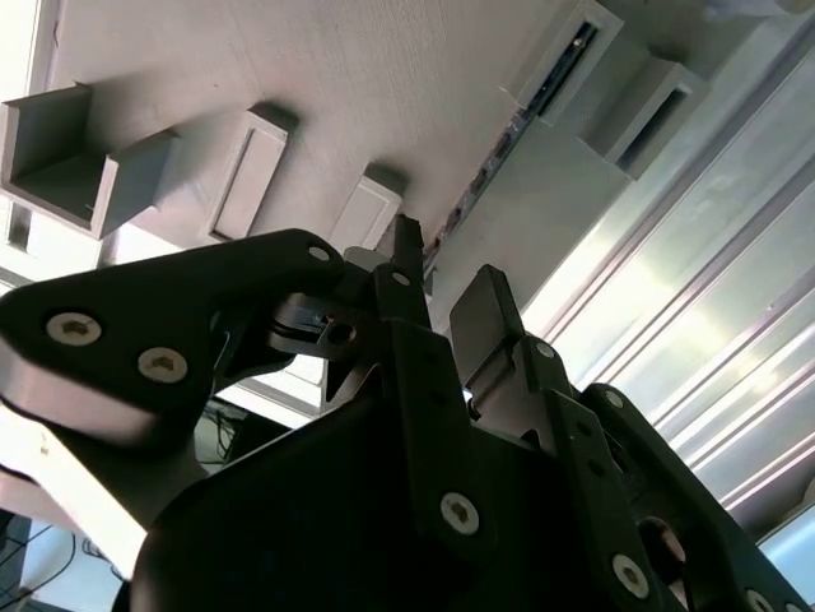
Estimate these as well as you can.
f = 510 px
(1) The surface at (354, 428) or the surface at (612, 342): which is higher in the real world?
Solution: surface at (354, 428)
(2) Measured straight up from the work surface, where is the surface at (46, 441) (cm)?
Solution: 15.1
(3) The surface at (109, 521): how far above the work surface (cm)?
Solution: 15.8
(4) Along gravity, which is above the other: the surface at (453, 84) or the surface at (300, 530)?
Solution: surface at (300, 530)
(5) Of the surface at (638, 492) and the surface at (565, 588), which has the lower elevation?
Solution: surface at (638, 492)
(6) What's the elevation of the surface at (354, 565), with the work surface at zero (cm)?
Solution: 16.1
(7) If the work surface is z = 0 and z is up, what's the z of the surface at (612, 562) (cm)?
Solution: 15.5
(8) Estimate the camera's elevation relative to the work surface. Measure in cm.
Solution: 19.7
